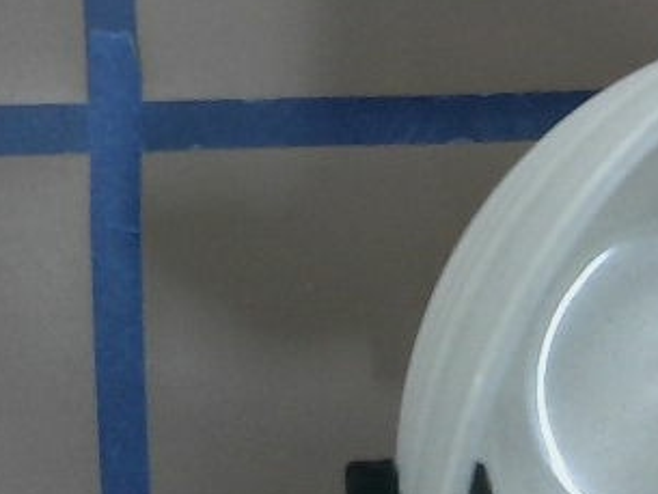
distance camera pixel <143, 434>
(in cm) Round it.
Answer:
21 cm.
Which is the closer of the two, pixel <311, 229> or pixel <421, 479>?
Answer:
Pixel <421, 479>.
Quick one: depth of pixel <294, 201> in cm? Round it.
Answer:
20 cm.
What is the depth value of pixel <195, 72> in cm? Round it.
Answer:
20 cm.
If I'm looking through this camera, how far away is pixel <9, 3> in cm? Round it.
Answer:
19 cm.
Distance between pixel <9, 3> and pixel <195, 72> please
(in cm) Round it.
Answer:
4 cm.
Depth reading at pixel <173, 89> in cm? Round it.
Answer:
20 cm.
Calculate the distance from pixel <173, 89> to pixel <311, 229>. (in cm) Round it.
Answer:
4 cm.
